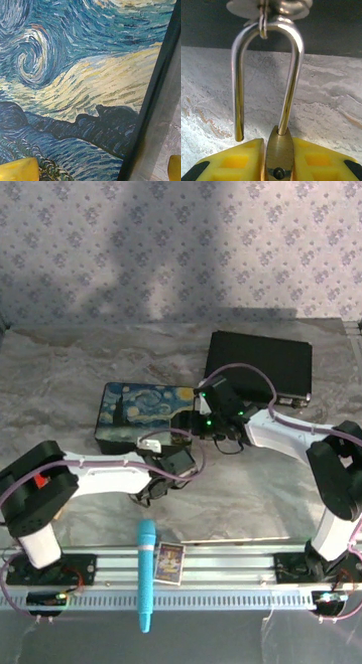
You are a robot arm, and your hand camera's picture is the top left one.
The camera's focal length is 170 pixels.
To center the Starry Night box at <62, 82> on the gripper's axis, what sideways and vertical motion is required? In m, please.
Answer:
left: 0.021, up: 0.044
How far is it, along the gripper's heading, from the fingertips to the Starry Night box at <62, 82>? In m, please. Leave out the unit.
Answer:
0.011
